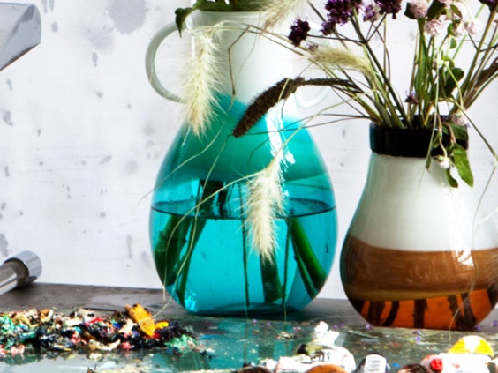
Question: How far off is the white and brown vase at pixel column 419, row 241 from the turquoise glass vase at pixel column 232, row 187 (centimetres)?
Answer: approx. 20.1 centimetres

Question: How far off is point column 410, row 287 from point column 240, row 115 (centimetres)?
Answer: approx. 24.8 centimetres

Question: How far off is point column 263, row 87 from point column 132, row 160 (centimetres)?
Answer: approx. 52.8 centimetres

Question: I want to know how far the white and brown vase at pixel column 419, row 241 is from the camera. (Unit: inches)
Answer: approx. 82.4 inches

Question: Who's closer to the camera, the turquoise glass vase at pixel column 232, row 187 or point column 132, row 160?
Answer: the turquoise glass vase at pixel column 232, row 187

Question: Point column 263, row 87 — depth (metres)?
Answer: approx. 2.170 metres

